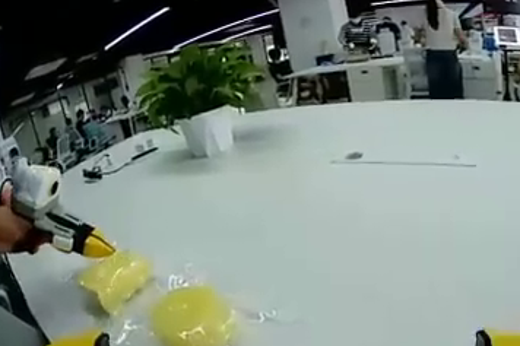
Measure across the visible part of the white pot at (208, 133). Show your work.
Actual span: about 13.2 cm
Edge pixels: (188, 141), (231, 126)
Apparent span = sqrt((231 - 188)^2 + (141 - 126)^2) = 46 px
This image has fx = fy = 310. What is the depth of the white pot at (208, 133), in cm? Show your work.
Depth = focal length * actual span / apparent span = 310 * 13.2 / 46 = 89.0 cm
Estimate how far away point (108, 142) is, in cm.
515.7
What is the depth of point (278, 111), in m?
1.267
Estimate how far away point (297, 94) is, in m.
3.915
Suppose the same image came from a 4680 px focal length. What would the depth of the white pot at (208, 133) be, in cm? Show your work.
Depth = focal length * actual span / apparent span = 4680 * 13.2 / 46 = 1343.0 cm
